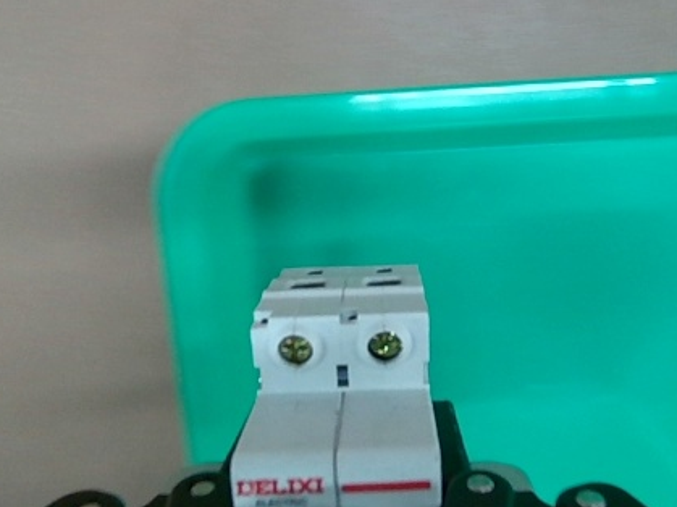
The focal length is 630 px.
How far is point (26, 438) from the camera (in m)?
0.267
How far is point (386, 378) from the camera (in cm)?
13.0
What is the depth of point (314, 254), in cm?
25.0
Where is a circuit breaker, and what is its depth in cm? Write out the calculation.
Pixel: (340, 448)
Opposite edges: (243, 427), (437, 427)
Apparent size = 437 - 243 = 194 px
Actual size ≈ 3.7 cm
Distance from the camera = focal length * actual size / apparent size = 630 * 3.7 / 194 = 12.0 cm
